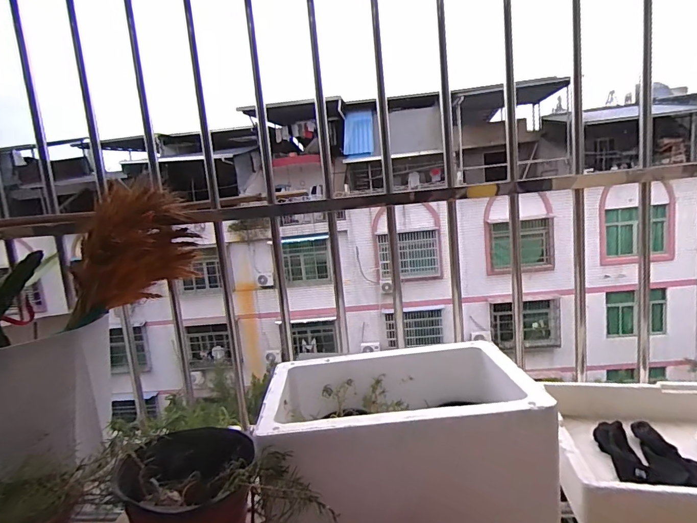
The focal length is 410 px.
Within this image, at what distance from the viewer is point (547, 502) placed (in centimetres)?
51.8

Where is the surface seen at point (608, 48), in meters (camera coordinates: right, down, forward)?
(0.454, -0.372, 0.729)

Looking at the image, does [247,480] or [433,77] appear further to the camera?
[433,77]

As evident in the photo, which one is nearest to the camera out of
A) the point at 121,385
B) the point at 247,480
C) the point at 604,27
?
the point at 247,480

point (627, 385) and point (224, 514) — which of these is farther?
point (627, 385)

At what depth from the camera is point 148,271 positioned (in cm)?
71.8

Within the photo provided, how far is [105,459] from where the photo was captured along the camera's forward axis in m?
0.595

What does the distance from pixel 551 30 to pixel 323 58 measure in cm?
40.0

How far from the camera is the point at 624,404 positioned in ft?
2.527

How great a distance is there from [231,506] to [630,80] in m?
0.924

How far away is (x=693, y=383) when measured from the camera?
0.765 metres

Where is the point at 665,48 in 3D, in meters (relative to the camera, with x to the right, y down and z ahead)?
(0.543, -0.366, 0.719)

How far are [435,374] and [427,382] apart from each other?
2.1cm

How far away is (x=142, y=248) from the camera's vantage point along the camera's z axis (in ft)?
2.168

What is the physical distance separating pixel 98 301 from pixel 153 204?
0.185 metres

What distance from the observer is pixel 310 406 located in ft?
2.229

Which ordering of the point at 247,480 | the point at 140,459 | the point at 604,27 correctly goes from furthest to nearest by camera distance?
the point at 604,27
the point at 140,459
the point at 247,480

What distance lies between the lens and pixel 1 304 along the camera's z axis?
0.684 meters

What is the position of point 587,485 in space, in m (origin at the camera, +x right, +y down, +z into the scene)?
(0.300, 0.284, 0.524)

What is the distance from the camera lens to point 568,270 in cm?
80.2

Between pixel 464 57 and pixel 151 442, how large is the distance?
80.8cm

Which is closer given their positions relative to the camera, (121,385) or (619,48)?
(619,48)

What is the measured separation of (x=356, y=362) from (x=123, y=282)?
1.364 ft
